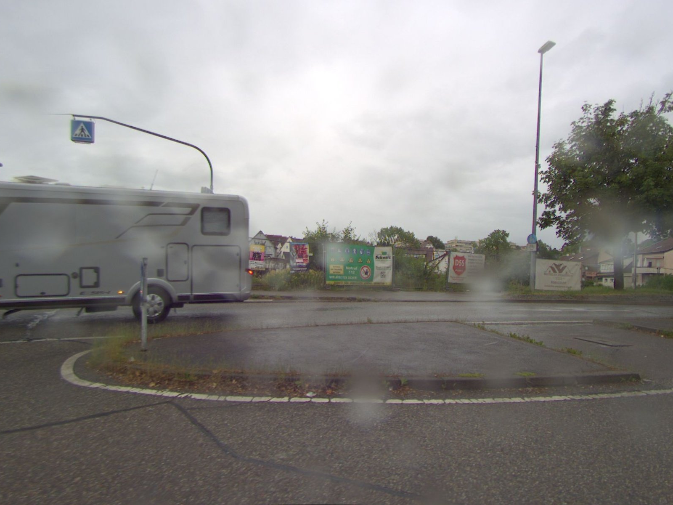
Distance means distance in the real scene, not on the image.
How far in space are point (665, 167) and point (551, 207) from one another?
172 inches

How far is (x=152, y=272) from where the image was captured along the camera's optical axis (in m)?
8.23

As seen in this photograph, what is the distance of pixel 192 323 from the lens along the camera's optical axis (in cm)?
690

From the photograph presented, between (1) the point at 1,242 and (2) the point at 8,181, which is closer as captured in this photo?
(2) the point at 8,181

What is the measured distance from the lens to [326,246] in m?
17.7

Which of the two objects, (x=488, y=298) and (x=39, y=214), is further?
(x=488, y=298)

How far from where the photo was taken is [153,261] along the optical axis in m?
8.23

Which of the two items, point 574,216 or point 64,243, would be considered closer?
point 64,243

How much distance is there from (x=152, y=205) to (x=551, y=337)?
7728mm

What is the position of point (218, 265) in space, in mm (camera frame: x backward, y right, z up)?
(-8795, -2556, -263)

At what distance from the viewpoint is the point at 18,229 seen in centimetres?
728

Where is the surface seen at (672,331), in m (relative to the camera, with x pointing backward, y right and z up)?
(-8.71, 6.84, -1.55)

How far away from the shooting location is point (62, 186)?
296 inches

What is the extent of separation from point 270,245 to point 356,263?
368 inches

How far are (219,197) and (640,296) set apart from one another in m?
17.4

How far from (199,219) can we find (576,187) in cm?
1566

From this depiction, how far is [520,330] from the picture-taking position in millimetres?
7449

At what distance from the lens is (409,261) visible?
2418 centimetres

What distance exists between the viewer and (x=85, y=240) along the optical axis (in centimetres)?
771

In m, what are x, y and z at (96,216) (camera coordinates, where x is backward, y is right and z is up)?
(-7.76, -4.61, 0.66)

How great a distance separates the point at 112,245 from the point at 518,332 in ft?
25.4

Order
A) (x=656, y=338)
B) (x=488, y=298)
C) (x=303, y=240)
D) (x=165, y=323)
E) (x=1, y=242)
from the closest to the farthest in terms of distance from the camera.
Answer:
1. (x=165, y=323)
2. (x=656, y=338)
3. (x=1, y=242)
4. (x=488, y=298)
5. (x=303, y=240)

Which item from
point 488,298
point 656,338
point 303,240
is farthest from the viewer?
point 303,240
